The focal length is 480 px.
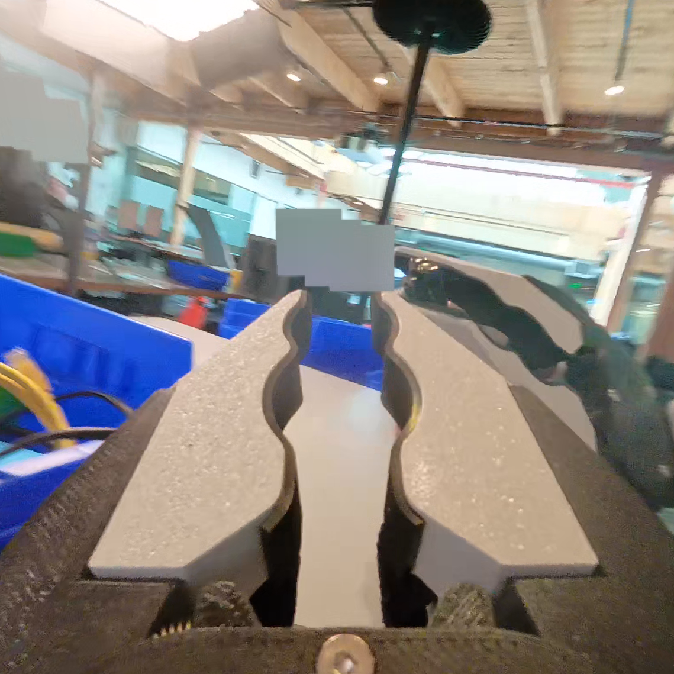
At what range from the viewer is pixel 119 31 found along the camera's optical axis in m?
0.718

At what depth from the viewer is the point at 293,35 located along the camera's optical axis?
485.1 centimetres

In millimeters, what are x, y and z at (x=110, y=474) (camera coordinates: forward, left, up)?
(77, 36, -22)

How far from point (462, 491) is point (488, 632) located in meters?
0.023

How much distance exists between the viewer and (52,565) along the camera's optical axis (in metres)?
0.064

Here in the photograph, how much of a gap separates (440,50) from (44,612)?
6.595ft

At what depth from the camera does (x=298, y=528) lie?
27.5 cm

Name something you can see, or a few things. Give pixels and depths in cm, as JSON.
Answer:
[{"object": "thin black rod", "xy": [406, 121], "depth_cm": 163.4}, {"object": "ridged black disc", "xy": [431, 13], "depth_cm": 155.3}, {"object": "grey tabletop", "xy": [342, 483], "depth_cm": 38.3}, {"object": "blue bin", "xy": [53, 329], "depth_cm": 34.7}]

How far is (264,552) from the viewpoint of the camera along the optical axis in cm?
7.0

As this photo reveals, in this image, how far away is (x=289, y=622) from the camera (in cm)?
22.2

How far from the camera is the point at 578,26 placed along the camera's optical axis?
399.4 cm

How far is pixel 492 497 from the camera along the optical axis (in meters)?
0.072

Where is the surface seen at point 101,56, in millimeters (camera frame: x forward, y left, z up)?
(710, 343, 408)
